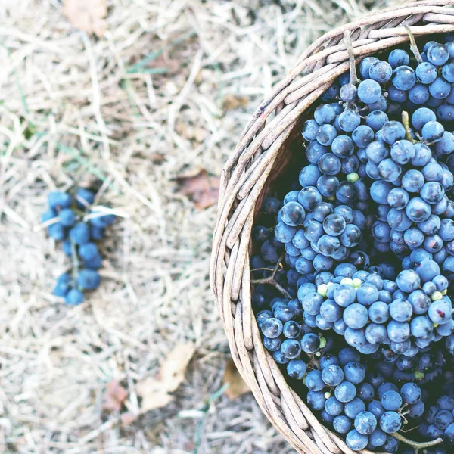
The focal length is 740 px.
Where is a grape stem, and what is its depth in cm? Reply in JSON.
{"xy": [351, 58], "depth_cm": 40.4}
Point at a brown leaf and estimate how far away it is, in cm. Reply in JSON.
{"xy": [166, 378], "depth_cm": 53.9}
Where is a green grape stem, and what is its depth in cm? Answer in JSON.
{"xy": [74, 263], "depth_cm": 54.4}
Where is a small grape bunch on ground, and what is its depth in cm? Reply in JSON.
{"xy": [77, 240], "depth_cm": 53.9}
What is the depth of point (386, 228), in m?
0.411
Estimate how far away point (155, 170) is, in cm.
55.6
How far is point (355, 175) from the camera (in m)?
0.412
